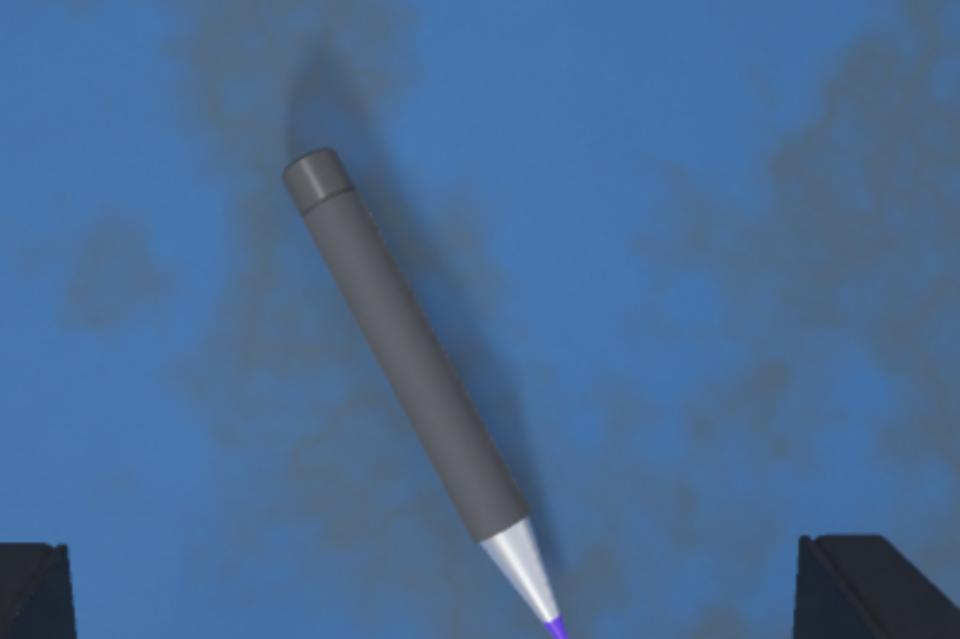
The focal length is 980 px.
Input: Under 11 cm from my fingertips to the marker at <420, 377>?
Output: yes
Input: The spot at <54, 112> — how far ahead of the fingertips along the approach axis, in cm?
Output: around 10.1 cm
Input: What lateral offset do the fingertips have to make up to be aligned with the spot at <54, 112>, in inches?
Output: left by 3.1 in
